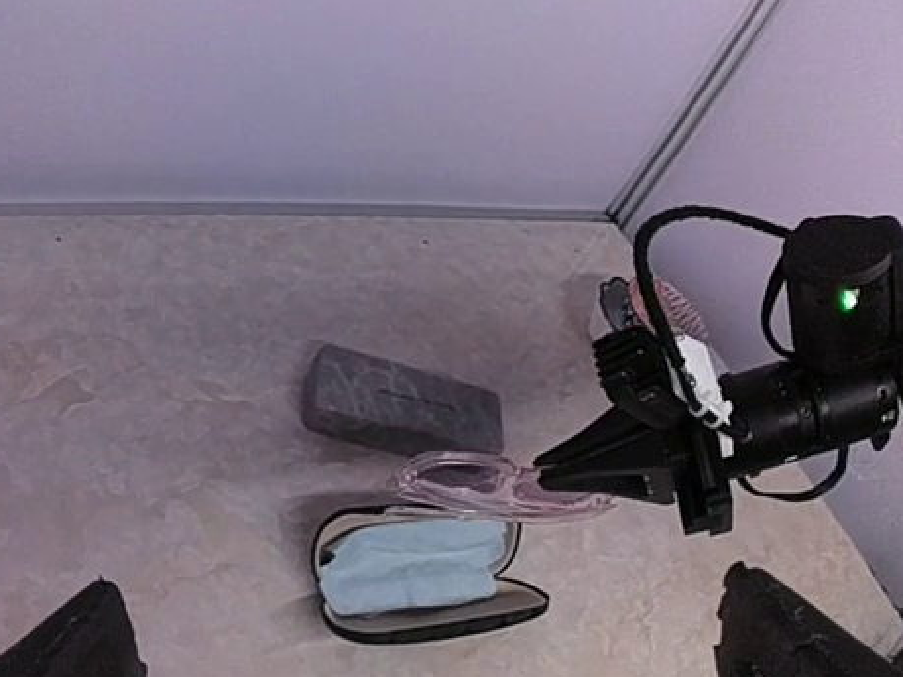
Operator: Considering only width, is the grey block @ (366, 400) too wide to pass between fingers opened to 0.1 m?
Robot: no
Operator: Direction in the image for moving the grey block @ (366, 400) to the light blue cloth @ (423, 563)? Answer up or down.
Robot: down
